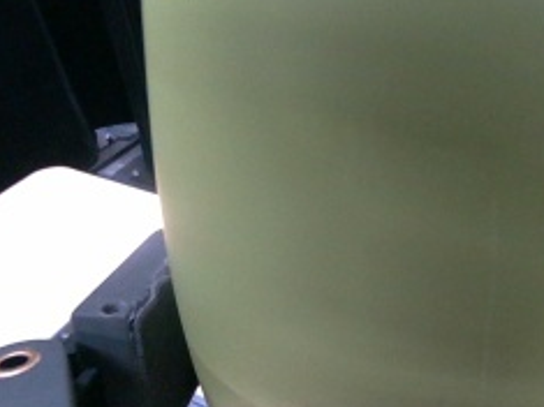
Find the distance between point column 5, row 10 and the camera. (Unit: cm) 117.0 cm
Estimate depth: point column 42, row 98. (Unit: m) 1.329 m
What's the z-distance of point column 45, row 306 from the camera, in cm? 41.8 cm
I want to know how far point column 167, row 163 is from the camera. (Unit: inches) 2.5 in
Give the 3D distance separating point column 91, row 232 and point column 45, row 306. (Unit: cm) 8.5 cm
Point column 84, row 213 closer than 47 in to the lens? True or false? true
